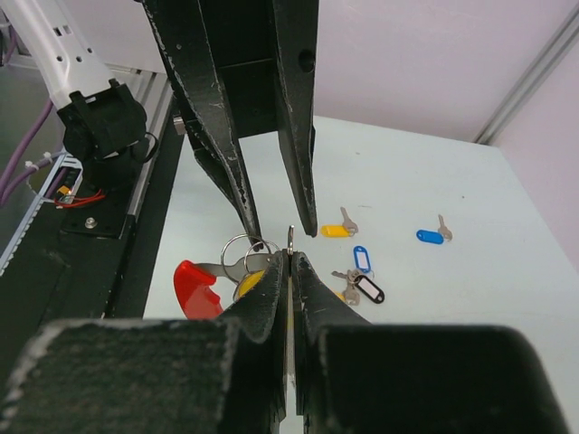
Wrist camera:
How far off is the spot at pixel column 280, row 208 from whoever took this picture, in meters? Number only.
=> 0.558
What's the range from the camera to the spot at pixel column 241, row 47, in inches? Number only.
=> 6.3
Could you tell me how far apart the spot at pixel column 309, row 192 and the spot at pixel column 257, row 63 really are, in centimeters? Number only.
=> 6.6
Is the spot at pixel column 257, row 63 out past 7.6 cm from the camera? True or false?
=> true
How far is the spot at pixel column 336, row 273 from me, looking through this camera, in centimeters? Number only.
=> 50.1
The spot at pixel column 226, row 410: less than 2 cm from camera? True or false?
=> false
